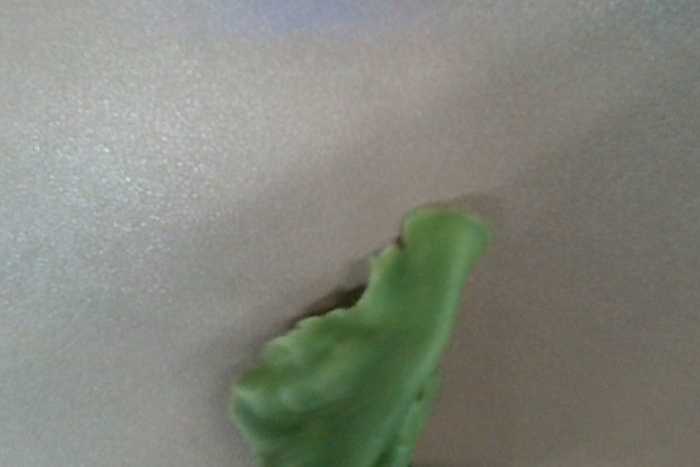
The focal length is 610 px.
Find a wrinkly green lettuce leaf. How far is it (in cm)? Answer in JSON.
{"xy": [331, 409], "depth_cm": 12.7}
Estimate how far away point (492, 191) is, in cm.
12.9
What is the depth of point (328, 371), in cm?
12.7
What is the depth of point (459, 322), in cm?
14.0
